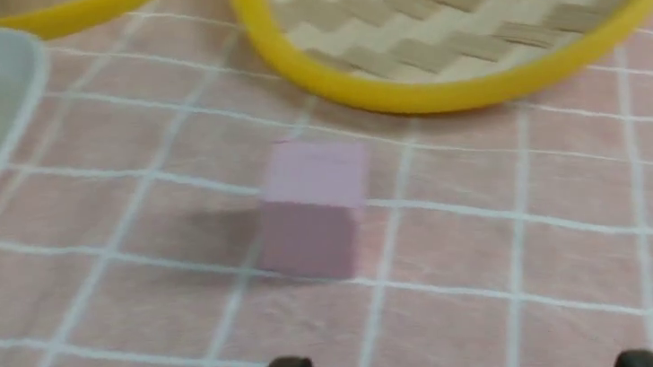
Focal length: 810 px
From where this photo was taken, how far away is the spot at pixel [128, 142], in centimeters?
Around 34.3 centimeters
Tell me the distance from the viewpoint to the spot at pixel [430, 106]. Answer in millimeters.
Around 345 millimeters
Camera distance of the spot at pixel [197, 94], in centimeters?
Around 36.7 centimeters
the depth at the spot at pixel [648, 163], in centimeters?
Around 33.1 centimeters
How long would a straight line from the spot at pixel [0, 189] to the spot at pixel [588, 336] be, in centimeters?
Around 22.2 centimeters
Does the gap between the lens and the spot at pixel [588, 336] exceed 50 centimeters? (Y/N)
N
